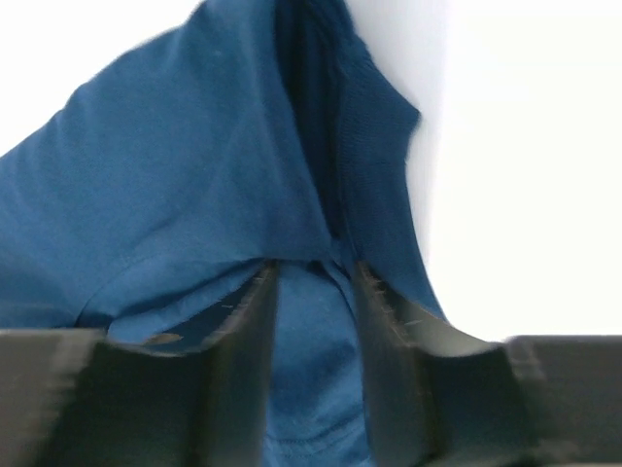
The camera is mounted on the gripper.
By my estimate, the spot at column 272, row 226 is 14 centimetres from the camera.
Measured from the camera, the spot at column 151, row 66 is 13 centimetres away.
Looking through the camera, the spot at column 14, row 219 is about 19 centimetres away.
